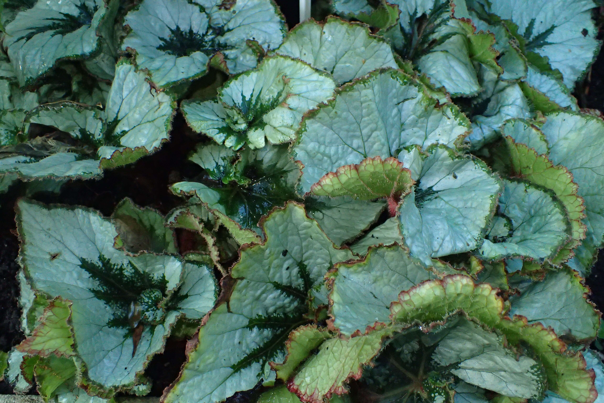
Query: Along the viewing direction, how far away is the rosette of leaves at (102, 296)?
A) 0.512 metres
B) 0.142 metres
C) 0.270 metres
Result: A) 0.512 metres
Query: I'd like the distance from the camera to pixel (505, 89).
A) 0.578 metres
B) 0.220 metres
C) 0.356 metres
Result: A) 0.578 metres
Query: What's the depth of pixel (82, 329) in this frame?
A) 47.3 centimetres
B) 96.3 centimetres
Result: A) 47.3 centimetres
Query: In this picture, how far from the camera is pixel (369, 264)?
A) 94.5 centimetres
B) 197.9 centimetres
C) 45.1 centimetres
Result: C) 45.1 centimetres
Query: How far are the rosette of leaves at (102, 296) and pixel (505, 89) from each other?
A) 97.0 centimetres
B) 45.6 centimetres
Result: B) 45.6 centimetres
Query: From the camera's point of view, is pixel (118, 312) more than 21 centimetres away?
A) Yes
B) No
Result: A) Yes
